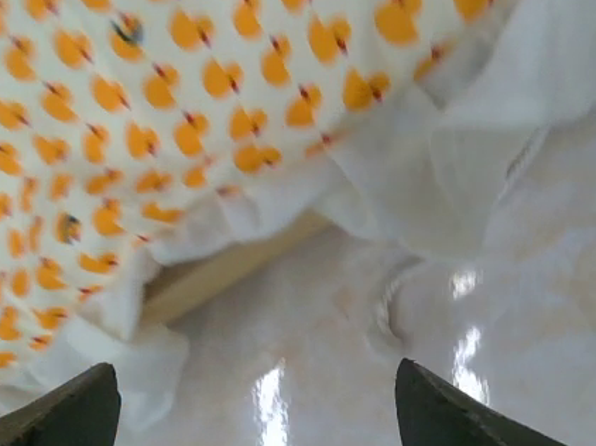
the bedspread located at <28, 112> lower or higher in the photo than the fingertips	higher
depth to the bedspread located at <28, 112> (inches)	9.2
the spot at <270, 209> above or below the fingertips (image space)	above
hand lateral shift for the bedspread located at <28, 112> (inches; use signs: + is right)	-3.9
